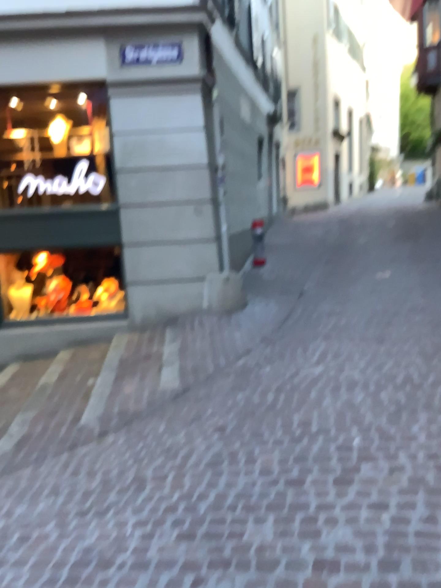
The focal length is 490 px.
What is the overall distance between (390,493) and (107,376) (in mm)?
3103

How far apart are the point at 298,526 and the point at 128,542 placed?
0.78m

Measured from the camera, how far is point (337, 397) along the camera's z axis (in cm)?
351

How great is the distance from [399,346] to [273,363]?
1.10 meters

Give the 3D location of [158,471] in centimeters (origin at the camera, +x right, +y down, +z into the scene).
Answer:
(-36, 107, 289)

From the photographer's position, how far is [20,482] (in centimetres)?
312

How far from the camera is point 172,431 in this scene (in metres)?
3.44

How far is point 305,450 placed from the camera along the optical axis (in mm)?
2822

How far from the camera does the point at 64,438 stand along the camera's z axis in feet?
12.1

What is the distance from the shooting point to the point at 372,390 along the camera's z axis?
3521 mm

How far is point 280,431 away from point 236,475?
1.78ft

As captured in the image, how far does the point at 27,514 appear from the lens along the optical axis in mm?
2682

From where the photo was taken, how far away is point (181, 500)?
8.28 feet

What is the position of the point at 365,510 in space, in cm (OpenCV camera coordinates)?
(64, 98, 219)

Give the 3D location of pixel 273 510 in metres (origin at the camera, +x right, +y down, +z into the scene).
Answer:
(0.25, 1.03, 2.30)

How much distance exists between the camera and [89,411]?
4086 mm
